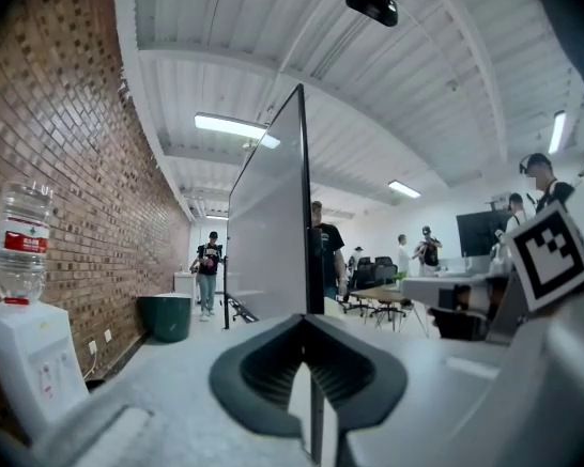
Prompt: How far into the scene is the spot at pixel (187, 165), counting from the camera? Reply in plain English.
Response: The spot at pixel (187, 165) lies at roughly 2.25 metres from the camera.

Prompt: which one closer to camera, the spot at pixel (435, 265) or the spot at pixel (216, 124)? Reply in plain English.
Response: Measured from the camera, the closer of the spot at pixel (435, 265) and the spot at pixel (216, 124) is the spot at pixel (216, 124).

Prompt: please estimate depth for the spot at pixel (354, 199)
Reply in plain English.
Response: The distance from the camera to the spot at pixel (354, 199) is 3.86 metres.

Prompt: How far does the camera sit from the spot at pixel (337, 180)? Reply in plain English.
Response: Relative to the camera, the spot at pixel (337, 180) sits at a depth of 3.06 metres.

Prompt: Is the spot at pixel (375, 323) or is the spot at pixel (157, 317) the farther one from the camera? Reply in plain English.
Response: Of the spot at pixel (375, 323) and the spot at pixel (157, 317), the more distant from the viewpoint is the spot at pixel (375, 323).

